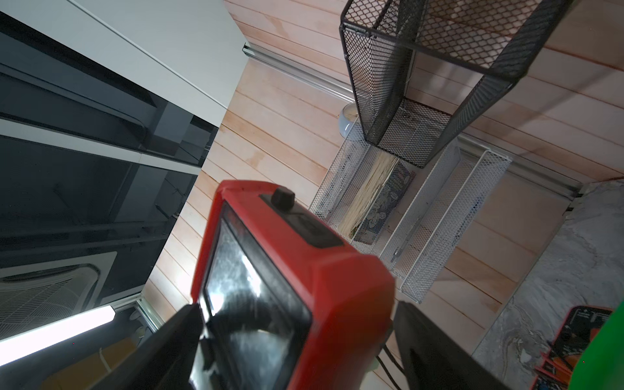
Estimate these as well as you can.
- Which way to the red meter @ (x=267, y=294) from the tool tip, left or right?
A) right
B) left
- B) left
